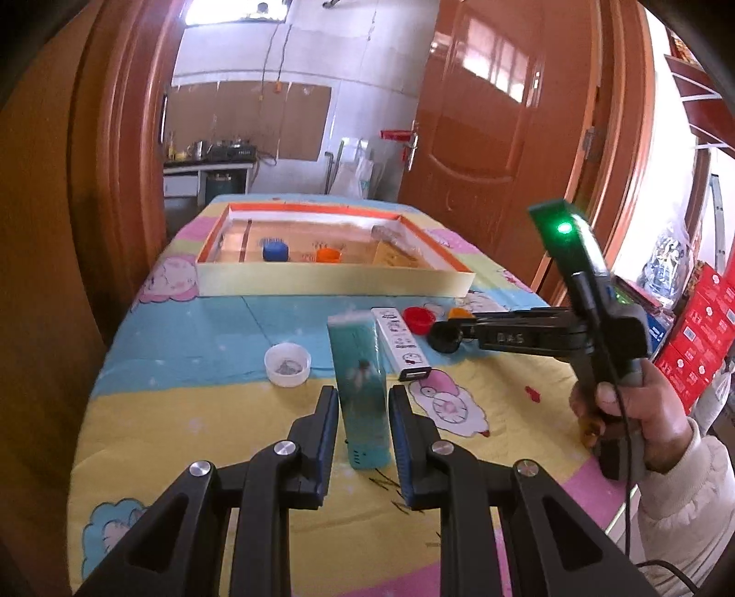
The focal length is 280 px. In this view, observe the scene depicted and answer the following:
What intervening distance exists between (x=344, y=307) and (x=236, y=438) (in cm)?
15.6

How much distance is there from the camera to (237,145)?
1.384 m

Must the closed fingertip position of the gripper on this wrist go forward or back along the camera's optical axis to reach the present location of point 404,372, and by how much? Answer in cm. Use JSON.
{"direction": "forward", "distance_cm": 6.2}

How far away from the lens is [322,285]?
0.262 metres

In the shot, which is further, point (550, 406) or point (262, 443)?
point (550, 406)

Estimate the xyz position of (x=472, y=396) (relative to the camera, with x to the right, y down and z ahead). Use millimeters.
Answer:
(79, 56, 193)

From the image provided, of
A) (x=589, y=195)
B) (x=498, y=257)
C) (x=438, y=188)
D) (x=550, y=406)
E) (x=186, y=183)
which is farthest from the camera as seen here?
(x=186, y=183)

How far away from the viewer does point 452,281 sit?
12.08 inches

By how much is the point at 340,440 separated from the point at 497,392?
130mm

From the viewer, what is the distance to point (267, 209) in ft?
1.323

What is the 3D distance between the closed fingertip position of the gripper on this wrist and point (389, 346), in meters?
0.083

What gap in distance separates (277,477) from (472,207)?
3.133 feet

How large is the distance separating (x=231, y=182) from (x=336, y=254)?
1.682 m

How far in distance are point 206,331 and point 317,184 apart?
2186 mm

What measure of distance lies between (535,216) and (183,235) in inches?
16.03

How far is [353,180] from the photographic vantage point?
4.963ft

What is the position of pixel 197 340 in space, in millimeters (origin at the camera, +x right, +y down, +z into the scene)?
(-125, 15, 183)

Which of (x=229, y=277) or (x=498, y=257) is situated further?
(x=498, y=257)

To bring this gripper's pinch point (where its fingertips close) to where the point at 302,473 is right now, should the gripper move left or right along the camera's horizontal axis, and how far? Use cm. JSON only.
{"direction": "left", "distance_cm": 1.8}

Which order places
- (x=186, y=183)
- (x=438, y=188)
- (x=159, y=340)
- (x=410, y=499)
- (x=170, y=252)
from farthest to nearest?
(x=186, y=183) > (x=438, y=188) > (x=170, y=252) > (x=159, y=340) > (x=410, y=499)

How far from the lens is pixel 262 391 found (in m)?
0.162

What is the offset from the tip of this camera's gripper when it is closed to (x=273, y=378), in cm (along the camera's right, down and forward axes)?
(-5.6, 0.1, 3.5)

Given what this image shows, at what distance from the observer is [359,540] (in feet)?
0.330

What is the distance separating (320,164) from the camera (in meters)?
1.982

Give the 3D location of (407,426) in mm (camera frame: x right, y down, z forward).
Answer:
(15, 36, 91)

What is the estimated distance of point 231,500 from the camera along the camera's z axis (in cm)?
6.3

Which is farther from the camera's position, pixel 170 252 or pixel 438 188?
pixel 438 188
